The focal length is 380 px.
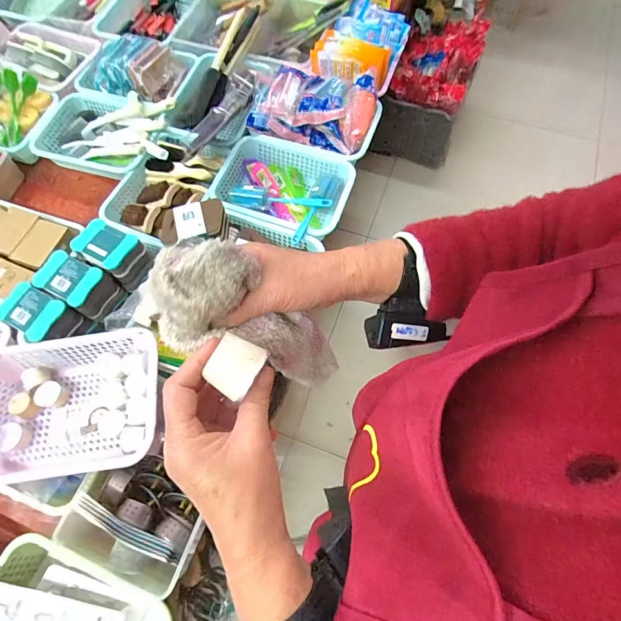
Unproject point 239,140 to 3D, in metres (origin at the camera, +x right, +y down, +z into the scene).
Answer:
(-0.178, -0.425, 0.949)

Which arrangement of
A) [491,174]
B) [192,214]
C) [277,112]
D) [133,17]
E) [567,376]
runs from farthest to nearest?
[491,174] > [133,17] > [277,112] > [192,214] > [567,376]

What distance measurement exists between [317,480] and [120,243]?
0.854 metres

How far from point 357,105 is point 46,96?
87.0cm

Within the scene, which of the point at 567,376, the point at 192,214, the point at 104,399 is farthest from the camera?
the point at 192,214

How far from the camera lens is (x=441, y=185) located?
5.460 feet

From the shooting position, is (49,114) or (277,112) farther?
(49,114)

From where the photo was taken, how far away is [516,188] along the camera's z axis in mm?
1740

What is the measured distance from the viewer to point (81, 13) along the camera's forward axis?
1350 millimetres

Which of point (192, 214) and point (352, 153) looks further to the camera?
point (352, 153)

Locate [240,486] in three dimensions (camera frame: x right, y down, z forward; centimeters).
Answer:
(-4.4, 11.0, 23.7)

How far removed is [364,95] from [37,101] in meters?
0.897

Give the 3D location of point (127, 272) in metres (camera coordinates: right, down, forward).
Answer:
(-0.357, -0.073, 0.738)

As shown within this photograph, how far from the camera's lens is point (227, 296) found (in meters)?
0.277

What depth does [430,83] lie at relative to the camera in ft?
4.507

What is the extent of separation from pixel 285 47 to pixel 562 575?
1394mm

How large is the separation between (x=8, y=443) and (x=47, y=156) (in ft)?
2.509

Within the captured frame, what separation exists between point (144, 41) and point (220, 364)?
1.232 metres

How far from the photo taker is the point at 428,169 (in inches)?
64.92

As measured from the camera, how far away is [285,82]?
941 mm

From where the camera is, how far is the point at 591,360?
0.172 m

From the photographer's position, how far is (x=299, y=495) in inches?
43.90

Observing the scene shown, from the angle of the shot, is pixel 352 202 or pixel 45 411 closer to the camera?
pixel 45 411
